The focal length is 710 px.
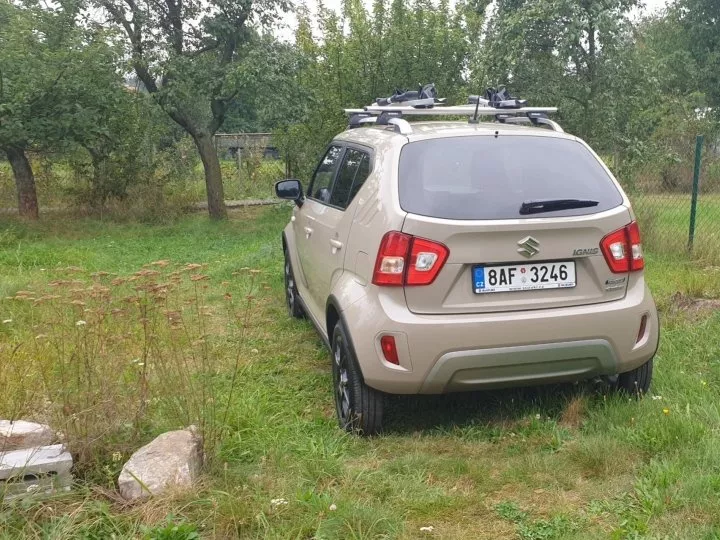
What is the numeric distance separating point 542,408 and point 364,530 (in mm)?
1592

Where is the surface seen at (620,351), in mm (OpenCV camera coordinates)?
(1304, 408, 3474)

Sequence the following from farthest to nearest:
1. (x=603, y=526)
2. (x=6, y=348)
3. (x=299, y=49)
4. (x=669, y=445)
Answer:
(x=299, y=49) → (x=6, y=348) → (x=669, y=445) → (x=603, y=526)

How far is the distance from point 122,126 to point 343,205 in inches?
442

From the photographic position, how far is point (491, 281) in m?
3.32

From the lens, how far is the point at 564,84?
431 inches

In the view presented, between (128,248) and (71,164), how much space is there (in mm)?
4006

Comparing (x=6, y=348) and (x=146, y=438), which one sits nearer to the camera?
(x=146, y=438)

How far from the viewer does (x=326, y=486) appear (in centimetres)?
311

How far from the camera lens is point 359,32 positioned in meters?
13.6

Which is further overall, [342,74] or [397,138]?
[342,74]

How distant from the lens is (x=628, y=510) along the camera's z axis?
9.14ft

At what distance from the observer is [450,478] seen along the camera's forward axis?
3.20 m

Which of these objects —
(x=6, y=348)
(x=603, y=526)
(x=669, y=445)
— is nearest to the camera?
(x=603, y=526)

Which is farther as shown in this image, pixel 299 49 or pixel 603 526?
pixel 299 49

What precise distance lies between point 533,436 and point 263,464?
1369 millimetres

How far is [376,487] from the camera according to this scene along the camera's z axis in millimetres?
3055

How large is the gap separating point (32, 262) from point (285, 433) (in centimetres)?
718

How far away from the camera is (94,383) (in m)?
3.54

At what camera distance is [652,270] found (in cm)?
737

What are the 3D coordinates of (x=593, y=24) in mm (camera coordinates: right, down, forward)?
(3461, -3640, 10312)

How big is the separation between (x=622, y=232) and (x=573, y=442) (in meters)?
1.07

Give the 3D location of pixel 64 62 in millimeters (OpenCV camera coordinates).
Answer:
(-4904, -3452, 12072)
